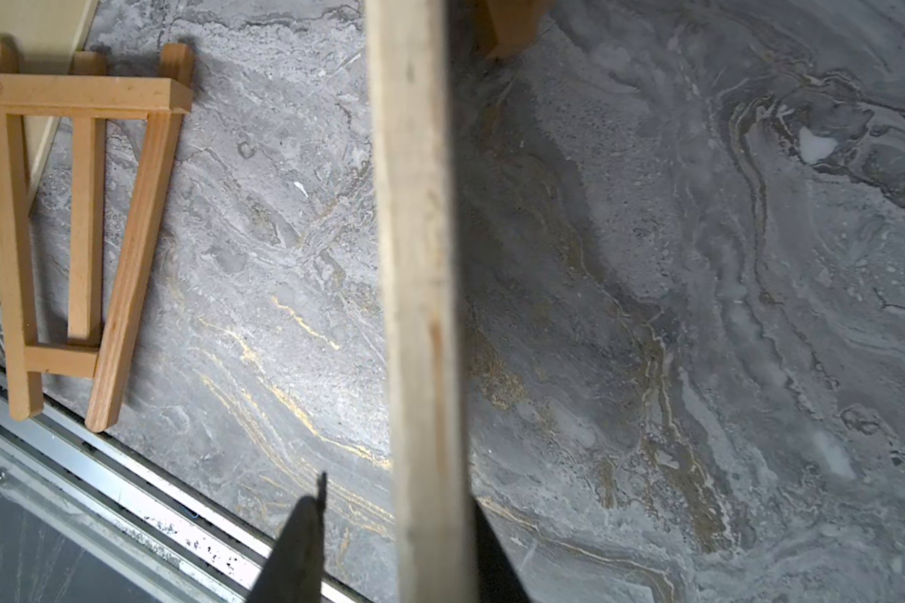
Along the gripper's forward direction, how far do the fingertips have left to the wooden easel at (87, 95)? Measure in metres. approximately 0.295 m
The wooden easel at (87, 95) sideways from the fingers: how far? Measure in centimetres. 22.1 cm left
